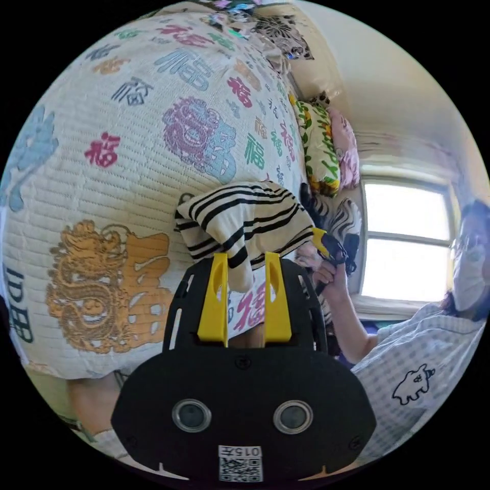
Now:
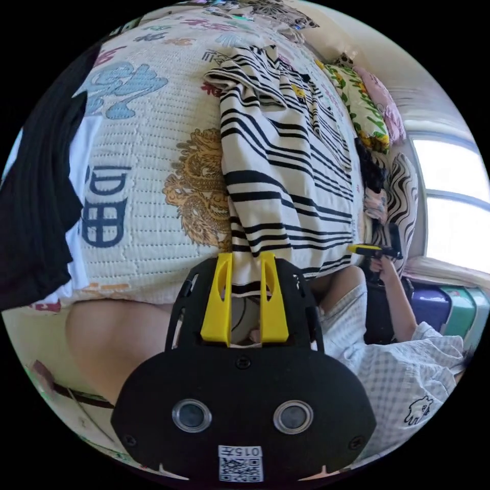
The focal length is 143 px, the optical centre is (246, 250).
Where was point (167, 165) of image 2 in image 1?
[45, 273]
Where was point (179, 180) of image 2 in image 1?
[56, 290]
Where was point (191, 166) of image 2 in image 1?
[63, 273]
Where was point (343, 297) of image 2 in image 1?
hidden
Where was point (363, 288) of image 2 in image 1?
hidden
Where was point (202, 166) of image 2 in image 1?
[72, 271]
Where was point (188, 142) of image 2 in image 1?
[59, 244]
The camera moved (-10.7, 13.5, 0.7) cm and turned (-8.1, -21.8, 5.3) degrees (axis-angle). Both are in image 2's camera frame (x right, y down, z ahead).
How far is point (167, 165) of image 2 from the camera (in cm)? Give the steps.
Same point in image 1: (45, 273)
Lens distortion: too large to triangulate
Estimated depth ~ 13.6 cm
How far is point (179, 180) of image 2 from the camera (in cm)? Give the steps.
Same point in image 1: (56, 290)
Lens distortion: too large to triangulate
Estimated depth ~ 14.8 cm
